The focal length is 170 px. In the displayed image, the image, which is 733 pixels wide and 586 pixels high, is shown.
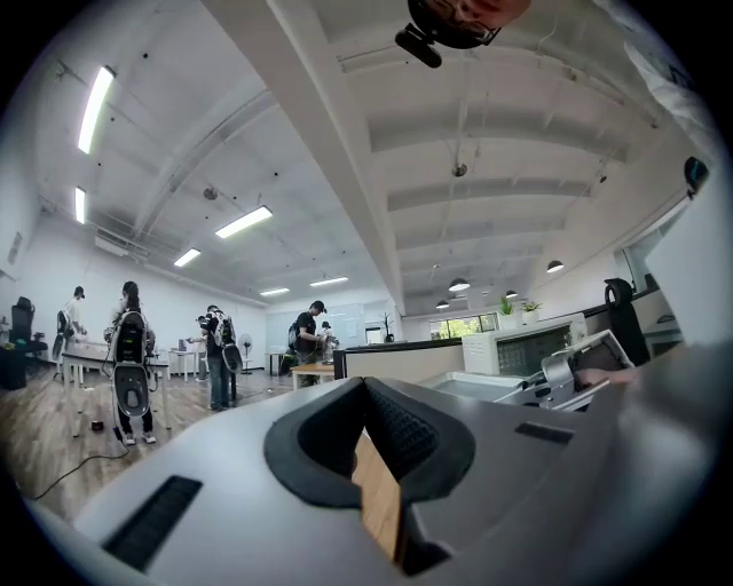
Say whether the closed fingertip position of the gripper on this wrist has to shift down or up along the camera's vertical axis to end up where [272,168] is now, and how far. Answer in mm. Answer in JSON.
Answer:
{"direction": "up", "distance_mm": 1996}

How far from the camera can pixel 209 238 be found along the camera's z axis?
334.5cm

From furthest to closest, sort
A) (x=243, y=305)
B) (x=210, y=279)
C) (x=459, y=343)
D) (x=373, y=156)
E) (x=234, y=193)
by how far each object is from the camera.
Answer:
(x=243, y=305), (x=210, y=279), (x=234, y=193), (x=373, y=156), (x=459, y=343)

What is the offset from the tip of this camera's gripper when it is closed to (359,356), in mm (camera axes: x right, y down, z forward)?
(-16, 236, 671)

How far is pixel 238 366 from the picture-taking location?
2.189 meters

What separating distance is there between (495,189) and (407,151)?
6.684ft

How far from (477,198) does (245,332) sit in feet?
24.046

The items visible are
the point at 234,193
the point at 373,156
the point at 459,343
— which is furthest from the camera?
the point at 234,193

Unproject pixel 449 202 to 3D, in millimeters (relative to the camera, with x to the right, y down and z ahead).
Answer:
(1710, -1789, 2888)

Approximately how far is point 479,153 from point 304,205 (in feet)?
9.754

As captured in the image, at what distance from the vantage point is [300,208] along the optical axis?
3067mm

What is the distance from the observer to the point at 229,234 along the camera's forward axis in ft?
7.562

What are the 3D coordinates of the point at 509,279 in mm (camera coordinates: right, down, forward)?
(5486, -549, 5247)

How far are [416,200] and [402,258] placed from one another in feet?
6.485

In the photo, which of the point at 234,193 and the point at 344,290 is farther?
the point at 344,290

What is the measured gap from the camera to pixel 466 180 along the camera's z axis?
2549mm

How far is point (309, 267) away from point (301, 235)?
163.3 centimetres

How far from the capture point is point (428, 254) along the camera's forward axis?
4.683 metres

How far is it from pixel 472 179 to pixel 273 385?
6013mm

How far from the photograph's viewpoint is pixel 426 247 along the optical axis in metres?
4.390

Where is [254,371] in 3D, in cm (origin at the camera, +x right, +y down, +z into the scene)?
(-356.7, 260.0, 504.2)

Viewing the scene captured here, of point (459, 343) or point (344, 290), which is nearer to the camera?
point (459, 343)

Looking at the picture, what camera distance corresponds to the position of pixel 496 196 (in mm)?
2608

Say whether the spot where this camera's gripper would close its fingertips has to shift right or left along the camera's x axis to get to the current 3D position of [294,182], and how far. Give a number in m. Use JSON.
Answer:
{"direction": "left", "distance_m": 1.097}

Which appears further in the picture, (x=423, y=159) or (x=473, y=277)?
(x=473, y=277)

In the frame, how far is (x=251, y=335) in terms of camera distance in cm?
530.5

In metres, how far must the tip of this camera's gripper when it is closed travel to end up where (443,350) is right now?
0.699
